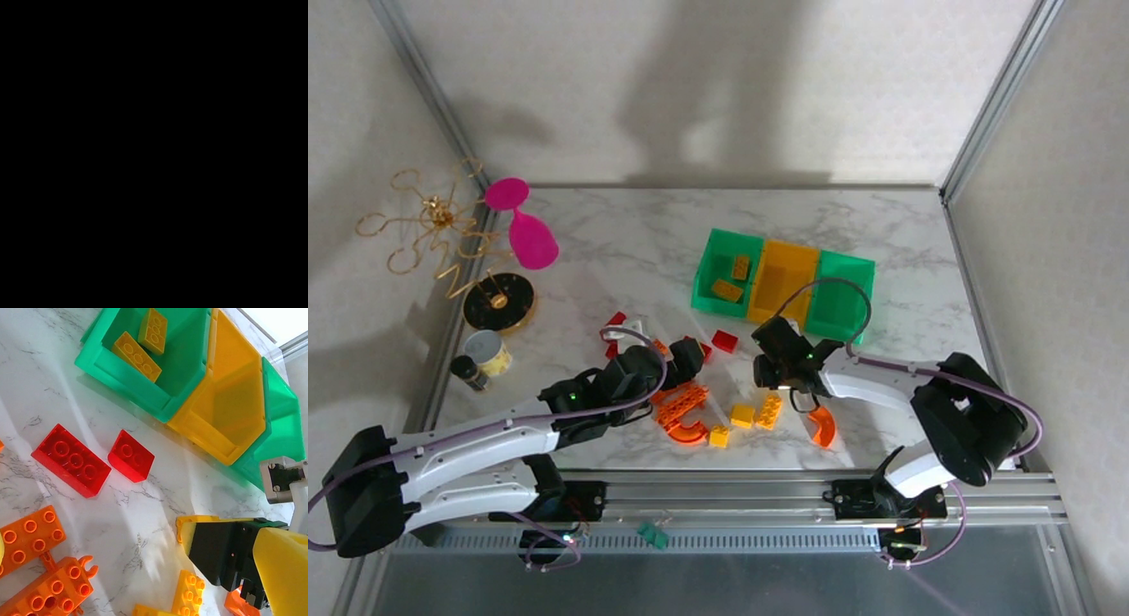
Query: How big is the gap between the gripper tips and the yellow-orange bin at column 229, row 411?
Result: 336 mm
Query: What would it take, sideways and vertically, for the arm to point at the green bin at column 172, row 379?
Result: 51 mm right and 10 mm up
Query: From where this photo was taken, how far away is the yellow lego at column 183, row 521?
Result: 276 mm
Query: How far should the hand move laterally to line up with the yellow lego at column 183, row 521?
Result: 60 mm right
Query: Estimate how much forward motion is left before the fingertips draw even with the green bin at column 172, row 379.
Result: 238 mm
